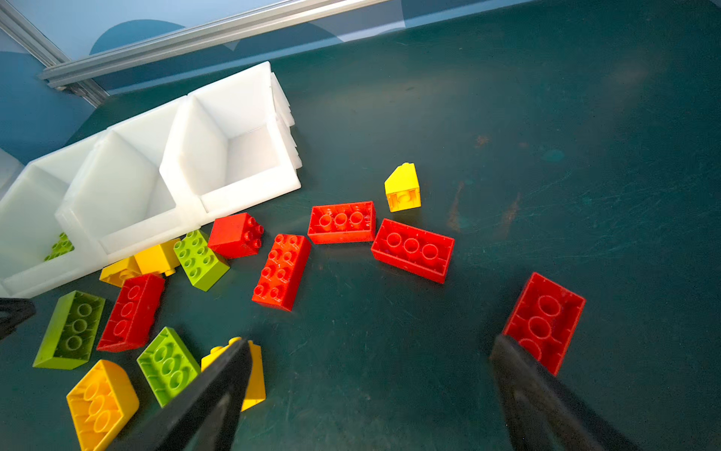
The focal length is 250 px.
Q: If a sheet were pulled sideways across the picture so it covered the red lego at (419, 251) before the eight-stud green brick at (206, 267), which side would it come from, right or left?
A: right
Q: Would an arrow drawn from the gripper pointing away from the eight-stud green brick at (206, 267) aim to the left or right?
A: right
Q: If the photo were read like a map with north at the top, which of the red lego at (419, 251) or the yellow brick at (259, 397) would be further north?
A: the red lego
